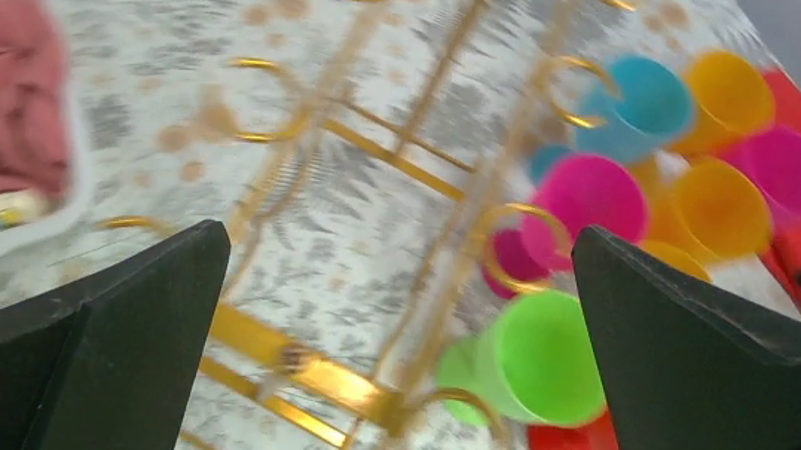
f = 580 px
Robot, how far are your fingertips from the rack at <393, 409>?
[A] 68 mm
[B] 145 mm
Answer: [A]
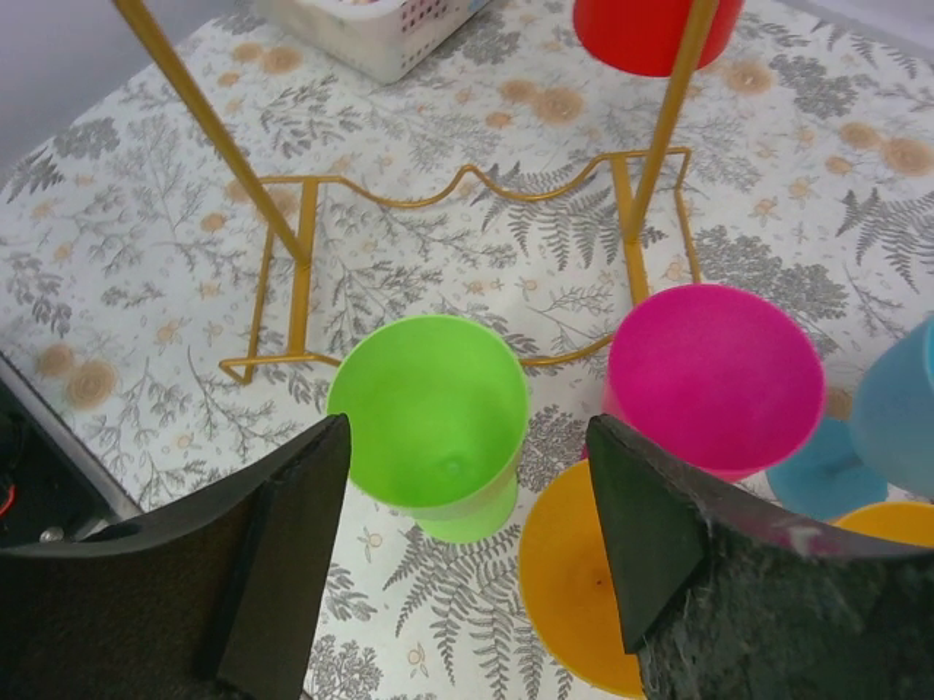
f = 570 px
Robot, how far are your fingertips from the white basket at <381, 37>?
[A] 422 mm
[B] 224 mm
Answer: [A]
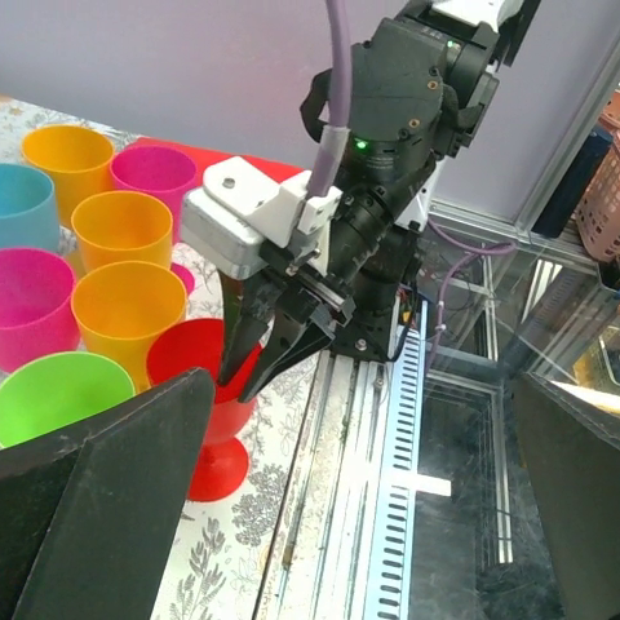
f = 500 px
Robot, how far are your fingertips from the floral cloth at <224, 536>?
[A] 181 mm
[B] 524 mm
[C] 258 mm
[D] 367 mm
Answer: [D]
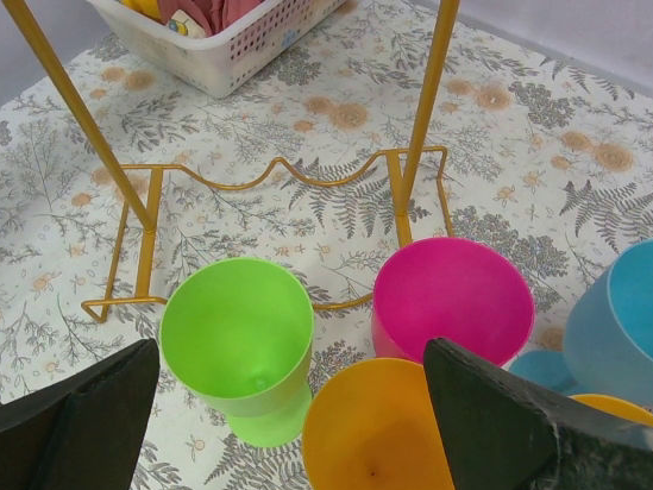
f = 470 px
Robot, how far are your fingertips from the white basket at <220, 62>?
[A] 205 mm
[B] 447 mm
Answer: [B]
